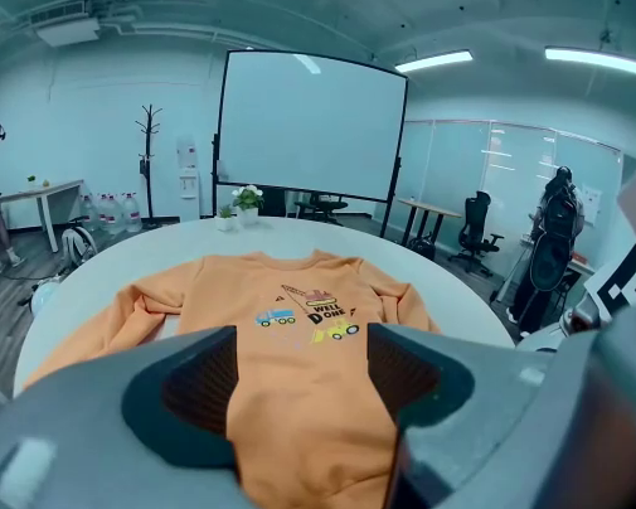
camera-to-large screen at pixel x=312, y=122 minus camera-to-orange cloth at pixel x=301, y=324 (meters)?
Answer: 0.715 meters
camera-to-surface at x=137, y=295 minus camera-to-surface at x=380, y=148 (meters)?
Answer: -0.902 meters
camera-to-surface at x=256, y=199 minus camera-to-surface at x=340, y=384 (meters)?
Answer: 0.442 meters
